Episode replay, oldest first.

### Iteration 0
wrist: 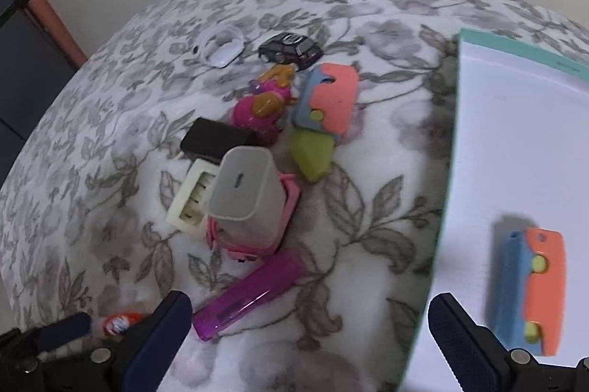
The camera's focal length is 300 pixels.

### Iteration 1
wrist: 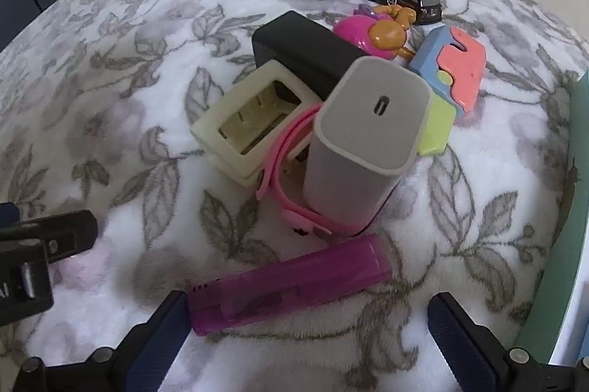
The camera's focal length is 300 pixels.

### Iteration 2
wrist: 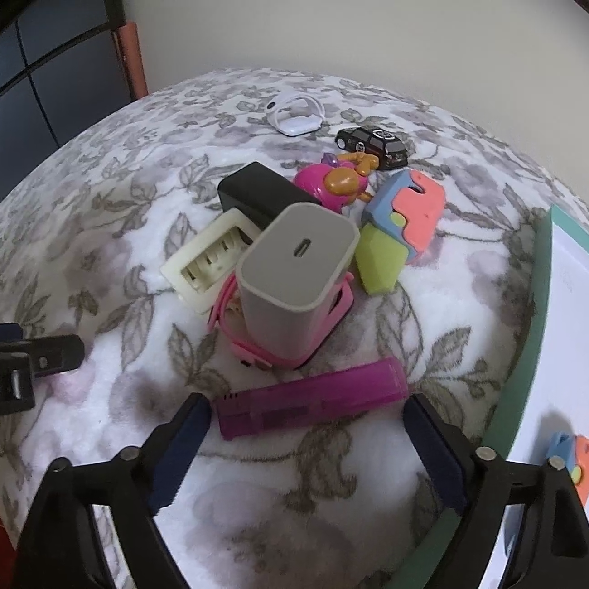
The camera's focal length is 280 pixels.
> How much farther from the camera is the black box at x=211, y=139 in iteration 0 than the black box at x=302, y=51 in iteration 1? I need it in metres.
0.074m.
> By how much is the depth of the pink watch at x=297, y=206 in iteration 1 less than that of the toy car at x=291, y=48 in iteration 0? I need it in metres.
0.137m.
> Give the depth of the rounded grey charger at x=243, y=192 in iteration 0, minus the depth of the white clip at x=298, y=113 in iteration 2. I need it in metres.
-0.126m.
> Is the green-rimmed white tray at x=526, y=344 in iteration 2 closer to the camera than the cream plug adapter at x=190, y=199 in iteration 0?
Yes.
